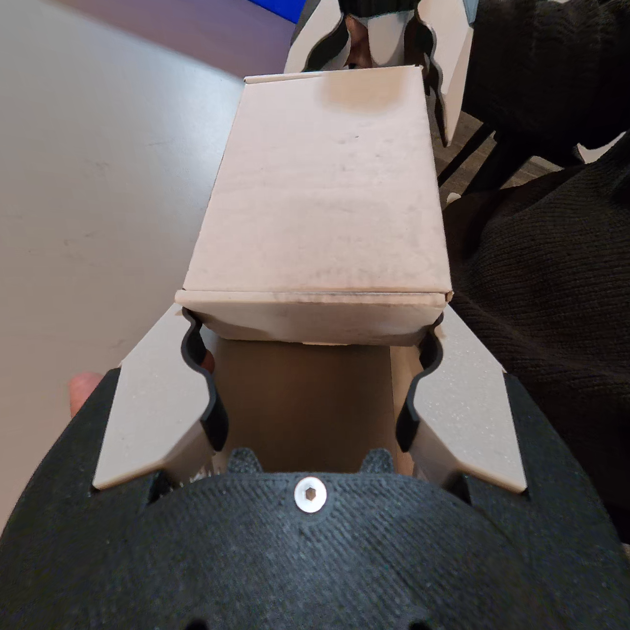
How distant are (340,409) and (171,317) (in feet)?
0.348

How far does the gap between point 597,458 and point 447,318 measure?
19.7cm

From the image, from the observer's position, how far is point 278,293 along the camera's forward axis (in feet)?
0.329

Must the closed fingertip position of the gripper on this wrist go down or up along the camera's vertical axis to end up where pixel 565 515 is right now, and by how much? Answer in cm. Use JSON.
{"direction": "down", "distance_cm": 5.3}

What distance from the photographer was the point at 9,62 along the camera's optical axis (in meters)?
0.171

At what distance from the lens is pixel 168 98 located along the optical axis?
20.3cm

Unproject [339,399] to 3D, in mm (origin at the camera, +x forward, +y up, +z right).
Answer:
(161, -51, 15)

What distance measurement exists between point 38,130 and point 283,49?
241 mm

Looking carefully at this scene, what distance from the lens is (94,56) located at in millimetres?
194

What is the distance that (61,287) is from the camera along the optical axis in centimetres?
13.6

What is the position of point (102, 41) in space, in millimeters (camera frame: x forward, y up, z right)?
(202, 209, -162)

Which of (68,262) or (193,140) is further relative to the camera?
(193,140)

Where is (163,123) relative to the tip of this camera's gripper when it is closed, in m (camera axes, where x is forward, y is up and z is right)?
(0.040, 0.125, -0.111)

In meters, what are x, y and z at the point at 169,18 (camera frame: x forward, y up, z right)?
(0.235, 0.264, -0.130)

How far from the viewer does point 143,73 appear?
20.4cm

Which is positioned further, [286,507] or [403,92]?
[403,92]

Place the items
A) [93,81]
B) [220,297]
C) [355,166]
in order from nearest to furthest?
[220,297], [355,166], [93,81]

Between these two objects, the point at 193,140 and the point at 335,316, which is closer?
the point at 335,316

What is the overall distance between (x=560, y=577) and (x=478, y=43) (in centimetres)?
42.3

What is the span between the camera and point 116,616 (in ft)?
0.122

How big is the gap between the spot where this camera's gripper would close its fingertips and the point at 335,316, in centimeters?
4.9

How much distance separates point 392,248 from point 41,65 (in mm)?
268

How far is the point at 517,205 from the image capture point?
0.290 metres

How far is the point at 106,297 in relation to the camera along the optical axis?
14.1 centimetres

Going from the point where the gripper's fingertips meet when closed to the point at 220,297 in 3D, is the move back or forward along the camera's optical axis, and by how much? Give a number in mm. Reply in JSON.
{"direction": "back", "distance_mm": 51}

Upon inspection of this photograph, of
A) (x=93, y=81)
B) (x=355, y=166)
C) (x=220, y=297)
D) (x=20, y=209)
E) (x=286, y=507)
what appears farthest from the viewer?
(x=93, y=81)

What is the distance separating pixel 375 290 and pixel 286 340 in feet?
0.190
